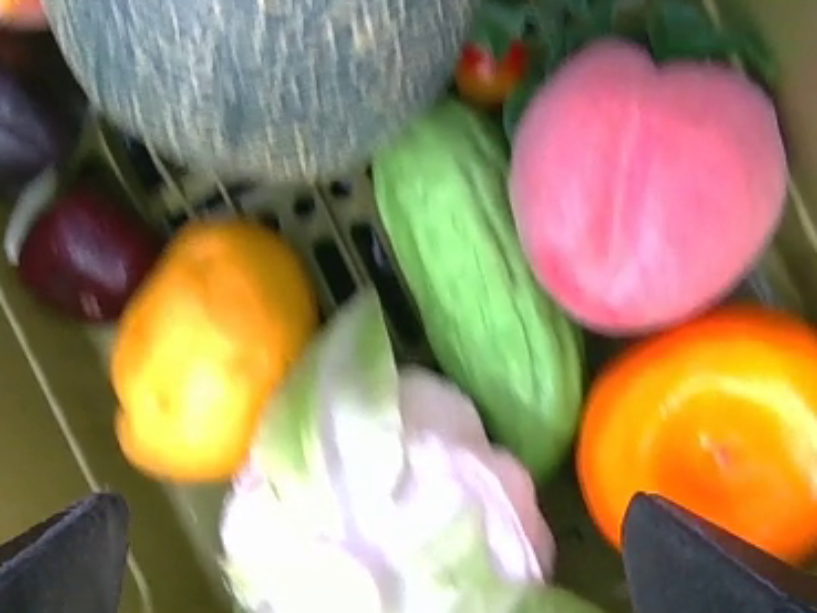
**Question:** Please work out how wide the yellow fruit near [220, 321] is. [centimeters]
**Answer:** 5.7 centimeters

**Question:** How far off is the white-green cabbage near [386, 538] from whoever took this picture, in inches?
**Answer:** 9.6 inches

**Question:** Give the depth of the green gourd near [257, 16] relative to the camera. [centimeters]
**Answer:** 19.3 centimeters

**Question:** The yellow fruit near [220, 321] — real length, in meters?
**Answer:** 0.089 meters

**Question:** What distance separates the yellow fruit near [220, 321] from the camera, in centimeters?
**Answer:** 27.4 centimeters

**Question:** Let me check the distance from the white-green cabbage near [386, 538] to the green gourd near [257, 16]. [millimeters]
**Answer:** 138 millimeters

